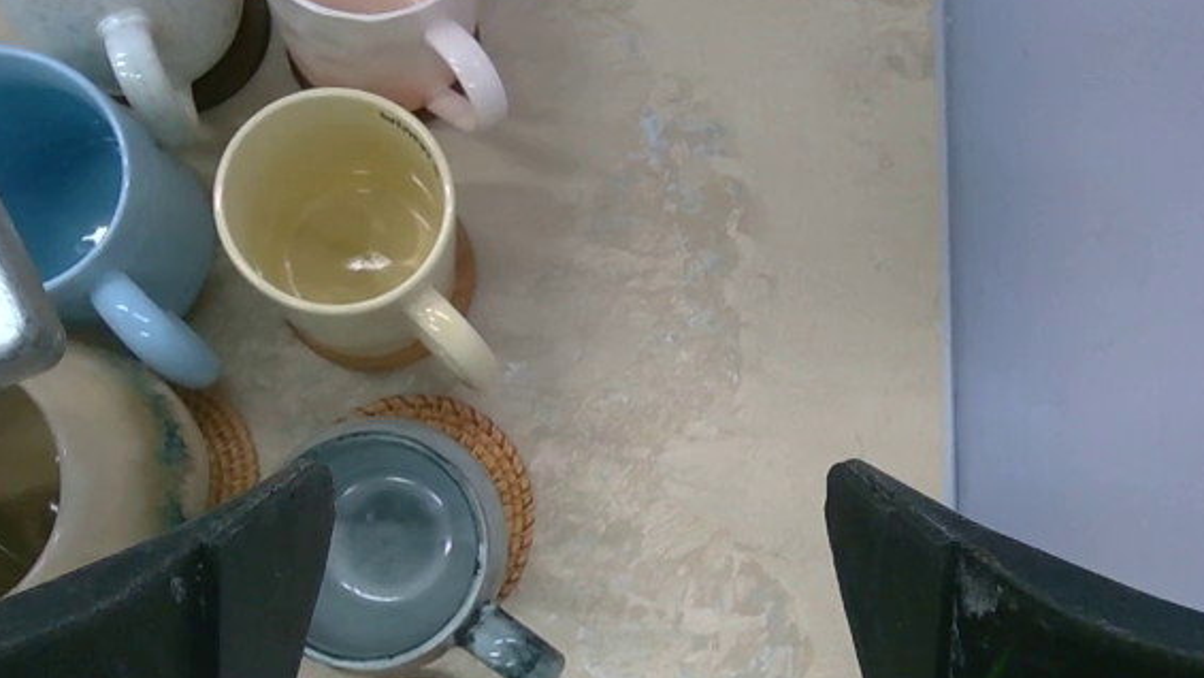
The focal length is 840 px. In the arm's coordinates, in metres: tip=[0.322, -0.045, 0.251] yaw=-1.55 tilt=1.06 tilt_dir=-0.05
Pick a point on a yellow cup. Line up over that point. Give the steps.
Yellow cup: at (337, 216)
Spot straight below the gripper: (516, 505)
Gap right in the image ≈ -0.081 m
Gap up in the image ≈ 0.127 m
Image right, in the arm's axes = (cos(yaw), sin(yaw)) = (cos(-1.55), sin(-1.55)) = (0.021, -1.000)
Image up, in the arm's axes = (-sin(yaw), cos(yaw)) = (1.000, 0.021)
Move = gap right · image right + gap up · image up = -0.081 · (0.021, -1.000) + 0.127 · (1.000, 0.021) = (0.125, 0.084) m
Target = tip + move = (0.322, -0.045) + (0.125, 0.084) = (0.447, 0.039) m
Length of the move = √(0.125² + 0.084²) = 0.151 m
Already lined up (within 0.02 m)? 0.151 ≥ 0.02, so no
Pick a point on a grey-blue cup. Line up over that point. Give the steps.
Grey-blue cup: at (416, 563)
Spot straight below the gripper: (516, 505)
Gap right in the image ≈ -0.043 m
Gap up in the image ≈ -0.025 m
Image right, in the arm's axes = (cos(yaw), sin(yaw)) = (cos(-1.55), sin(-1.55)) = (0.021, -1.000)
Image up, in the arm's axes = (-sin(yaw), cos(yaw)) = (1.000, 0.021)
Move = gap right · image right + gap up · image up = -0.043 · (0.021, -1.000) + (-0.025) · (1.000, 0.021) = (-0.026, 0.042) m
Target = tip + move = (0.322, -0.045) + (-0.026, 0.042) = (0.296, -0.003) m
Length of the move = √((-0.026)² + 0.042²) = 0.049 m
Already lined up (within 0.02 m)? 0.049 ≥ 0.02, so no
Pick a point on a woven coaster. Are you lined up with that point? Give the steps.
Woven coaster: at (440, 408)
Spot straight below the gripper: (516, 505)
Gap right in the image ≈ -0.035 m
Gap up in the image ≈ 0.044 m
Image right, in the arm's axes = (cos(yaw), sin(yaw)) = (cos(-1.55), sin(-1.55)) = (0.021, -1.000)
Image up, in the arm's axes = (-sin(yaw), cos(yaw)) = (1.000, 0.021)
Move = gap right · image right + gap up · image up = -0.035 · (0.021, -1.000) + 0.044 · (1.000, 0.021) = (0.043, 0.036) m
Target = tip + move = (0.322, -0.045) + (0.043, 0.036) = (0.365, -0.009) m
Length of the move = √(0.043² + 0.036²) = 0.056 m
Lined up (within 0.02 m)? 0.056 ≥ 0.02, so no
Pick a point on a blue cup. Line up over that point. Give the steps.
Blue cup: at (39, 105)
Spot straight below the gripper: (516, 505)
Gap right in the image ≈ -0.189 m
Gap up in the image ≈ 0.152 m
Image right, in the arm's axes = (cos(yaw), sin(yaw)) = (cos(-1.55), sin(-1.55)) = (0.021, -1.000)
Image up, in the arm's axes = (-sin(yaw), cos(yaw)) = (1.000, 0.021)
Move = gap right · image right + gap up · image up = -0.189 · (0.021, -1.000) + 0.152 · (1.000, 0.021) = (0.148, 0.192) m
Target = tip + move = (0.322, -0.045) + (0.148, 0.192) = (0.470, 0.147) m
Length of the move = √(0.148² + 0.192²) = 0.242 m
Already lined up (within 0.02 m)? 0.242 ≥ 0.02, so no
